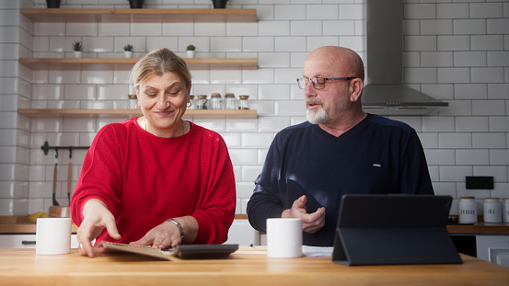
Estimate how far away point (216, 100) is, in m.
4.117
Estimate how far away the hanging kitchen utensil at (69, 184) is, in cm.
413.7
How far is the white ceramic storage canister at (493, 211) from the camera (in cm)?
395.5
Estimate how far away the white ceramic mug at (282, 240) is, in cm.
147.7
